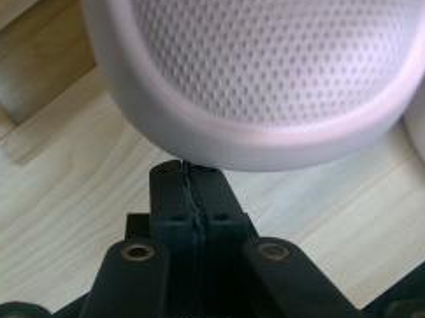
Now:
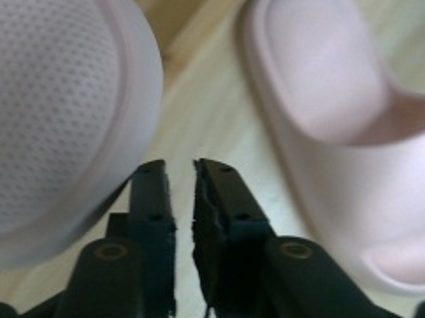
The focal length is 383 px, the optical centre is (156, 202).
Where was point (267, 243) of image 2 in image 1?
on the gripper
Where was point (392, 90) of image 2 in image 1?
out of view
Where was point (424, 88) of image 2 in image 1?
out of view
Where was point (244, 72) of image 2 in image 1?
out of view
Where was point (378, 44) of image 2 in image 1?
out of view
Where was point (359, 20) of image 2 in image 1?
out of view
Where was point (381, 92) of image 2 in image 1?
out of view
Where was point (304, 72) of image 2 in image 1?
out of view
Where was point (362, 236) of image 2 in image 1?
out of view
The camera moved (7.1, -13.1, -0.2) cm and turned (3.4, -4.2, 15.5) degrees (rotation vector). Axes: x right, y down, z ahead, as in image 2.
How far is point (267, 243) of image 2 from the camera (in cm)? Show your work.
In image 1: it moves with the camera, so can't triangulate
Depth ≈ 8.1 cm
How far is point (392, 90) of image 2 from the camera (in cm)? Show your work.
In image 1: out of view, so can't triangulate
Depth ≈ 28.3 cm
